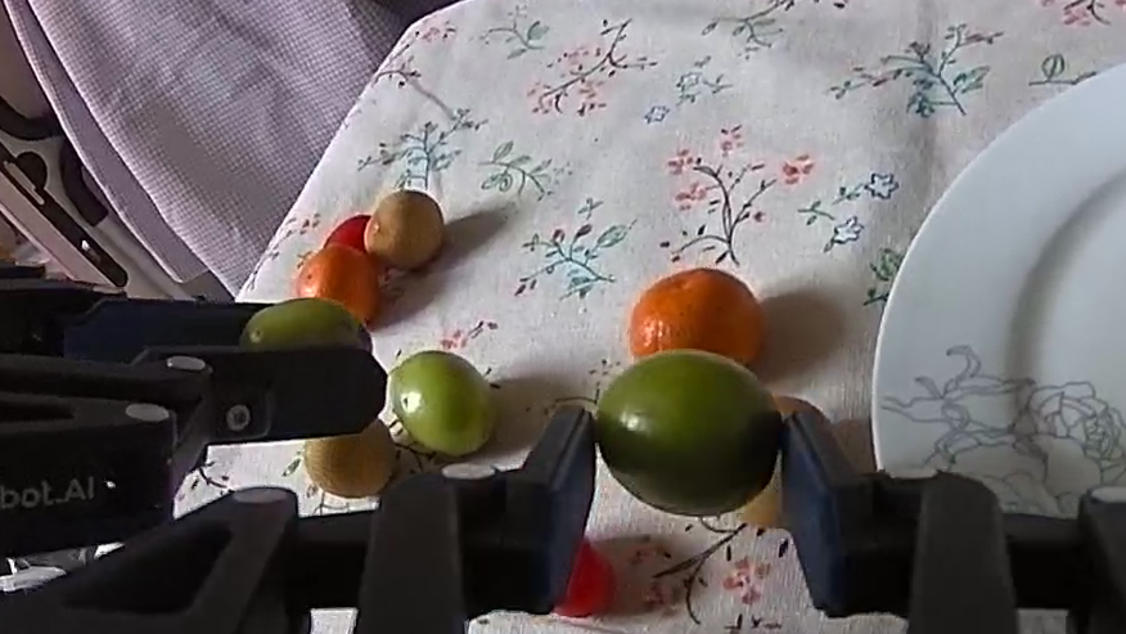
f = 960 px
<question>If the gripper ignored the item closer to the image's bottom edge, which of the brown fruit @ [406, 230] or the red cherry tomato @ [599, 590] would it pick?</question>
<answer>the brown fruit</answer>
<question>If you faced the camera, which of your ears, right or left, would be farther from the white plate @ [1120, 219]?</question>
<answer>right</answer>
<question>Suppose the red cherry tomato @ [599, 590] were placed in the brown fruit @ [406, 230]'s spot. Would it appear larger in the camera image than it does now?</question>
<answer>no</answer>
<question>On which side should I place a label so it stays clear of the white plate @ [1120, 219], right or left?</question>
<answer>left</answer>
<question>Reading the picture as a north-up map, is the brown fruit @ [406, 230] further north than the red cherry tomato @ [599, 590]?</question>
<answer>yes</answer>
